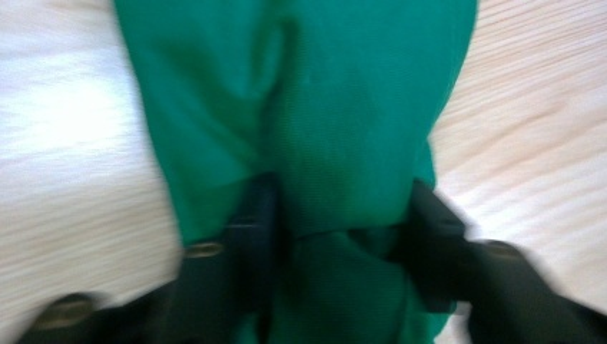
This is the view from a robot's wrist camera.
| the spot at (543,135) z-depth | 14.4 cm |
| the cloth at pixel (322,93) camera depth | 9.1 cm |
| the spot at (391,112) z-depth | 9.3 cm |
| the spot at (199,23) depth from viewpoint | 9.1 cm |
